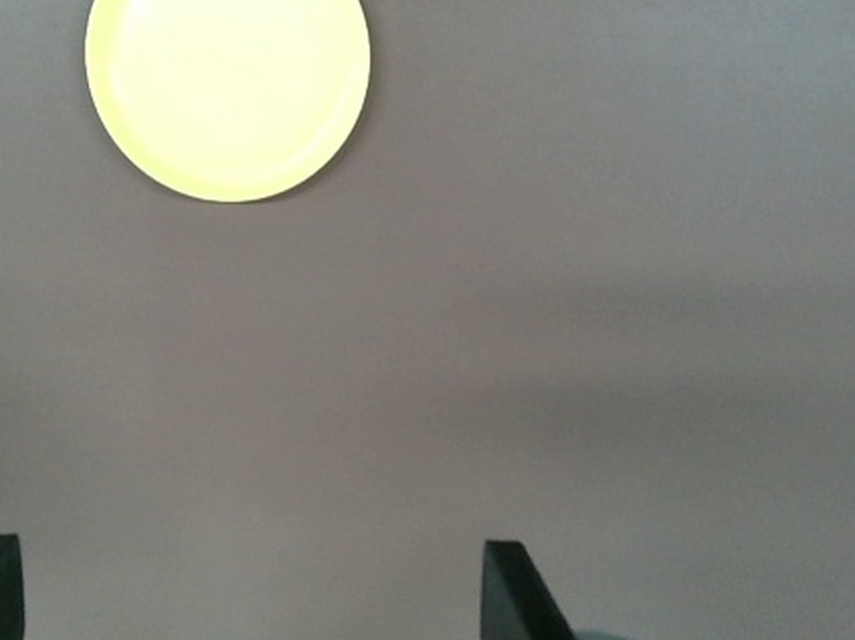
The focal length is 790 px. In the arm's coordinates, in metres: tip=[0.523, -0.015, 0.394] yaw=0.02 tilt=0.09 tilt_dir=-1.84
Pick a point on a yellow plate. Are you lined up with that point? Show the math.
Yellow plate: pixel (227, 57)
Going straight down, the gripper lands at: (306, 244)
Gap right in the picture ≈ -0.050 m
Gap up in the picture ≈ 0.128 m
Picture right, in the arm's axes = (cos(yaw), sin(yaw)) = (cos(0.02), sin(0.02)) = (1.000, 0.020)
Picture up, in the arm's axes = (-sin(yaw), cos(yaw)) = (-0.020, 1.000)
Move = gap right × picture right + gap up × picture up = -0.050 × (1.000, 0.020) + 0.128 × (-0.020, 1.000) = (-0.053, 0.127) m
Target = tip + move = (0.523, -0.015) + (-0.053, 0.127) = (0.470, 0.112) m
Length of the move = √((-0.053)² + 0.127²) = 0.138 m
Lined up (within 0.02 m)? 0.138 ≥ 0.02, so no
